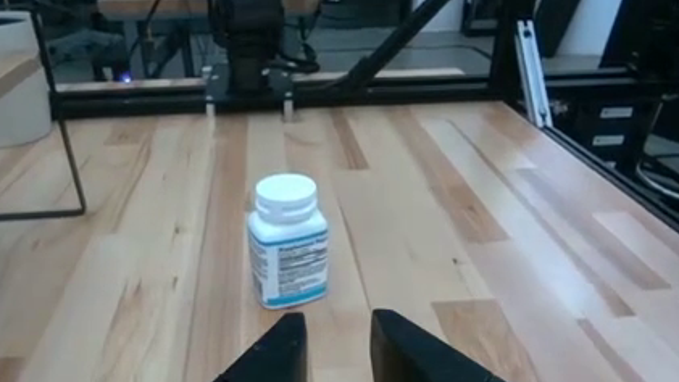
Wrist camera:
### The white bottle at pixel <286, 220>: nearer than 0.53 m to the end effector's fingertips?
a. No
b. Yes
b

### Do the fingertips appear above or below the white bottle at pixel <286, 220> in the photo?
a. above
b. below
b

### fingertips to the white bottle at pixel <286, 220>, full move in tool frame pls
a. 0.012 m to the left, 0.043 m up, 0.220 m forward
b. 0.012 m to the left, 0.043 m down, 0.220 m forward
b

